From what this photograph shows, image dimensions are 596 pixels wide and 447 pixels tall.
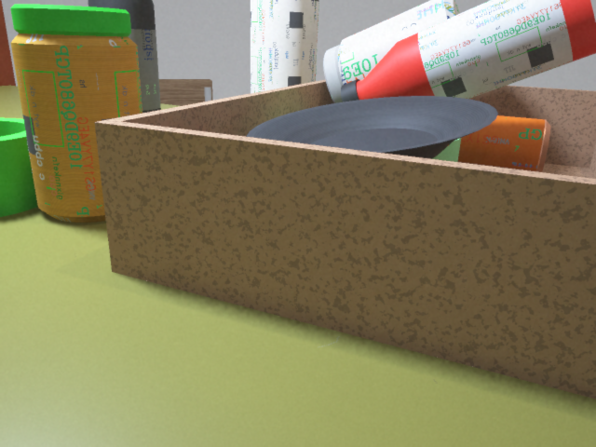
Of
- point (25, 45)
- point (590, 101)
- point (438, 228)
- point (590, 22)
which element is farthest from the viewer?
point (590, 101)

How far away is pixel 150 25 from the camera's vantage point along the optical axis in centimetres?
46.8

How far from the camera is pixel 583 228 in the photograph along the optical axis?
153 millimetres

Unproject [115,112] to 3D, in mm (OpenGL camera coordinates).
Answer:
(-108, 66, -289)

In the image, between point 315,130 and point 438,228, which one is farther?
point 315,130

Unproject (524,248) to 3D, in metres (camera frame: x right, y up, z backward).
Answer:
(0.076, -0.008, -0.162)

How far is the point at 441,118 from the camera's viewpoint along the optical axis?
297mm

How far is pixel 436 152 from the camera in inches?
9.86

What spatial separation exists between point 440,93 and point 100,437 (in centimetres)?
30.0

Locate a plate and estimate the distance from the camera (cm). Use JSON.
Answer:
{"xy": [383, 124], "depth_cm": 32.2}

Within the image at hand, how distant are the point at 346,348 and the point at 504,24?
0.243m

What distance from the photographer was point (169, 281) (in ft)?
0.761

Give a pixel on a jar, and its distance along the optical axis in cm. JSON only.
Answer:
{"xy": [71, 94], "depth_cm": 27.4}

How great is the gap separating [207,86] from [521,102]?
5.650 ft

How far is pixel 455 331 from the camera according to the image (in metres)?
0.182

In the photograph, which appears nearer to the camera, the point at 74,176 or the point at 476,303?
the point at 476,303

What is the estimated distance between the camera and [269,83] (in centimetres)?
53.9

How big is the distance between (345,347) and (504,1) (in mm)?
258

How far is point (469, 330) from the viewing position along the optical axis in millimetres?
179
